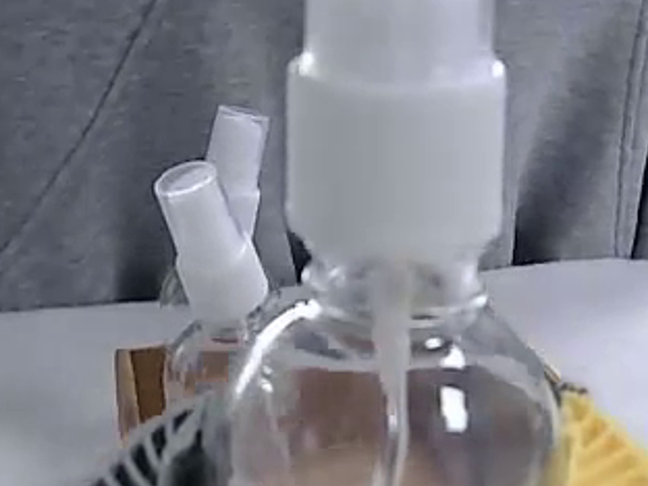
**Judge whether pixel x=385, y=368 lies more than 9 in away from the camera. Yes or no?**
no

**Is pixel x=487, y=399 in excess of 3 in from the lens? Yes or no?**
yes

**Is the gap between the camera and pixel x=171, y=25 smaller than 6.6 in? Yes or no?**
no

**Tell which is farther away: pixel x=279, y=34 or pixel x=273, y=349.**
pixel x=279, y=34

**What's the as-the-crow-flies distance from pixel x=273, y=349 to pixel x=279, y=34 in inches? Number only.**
13.3

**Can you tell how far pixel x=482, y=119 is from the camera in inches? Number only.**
3.5

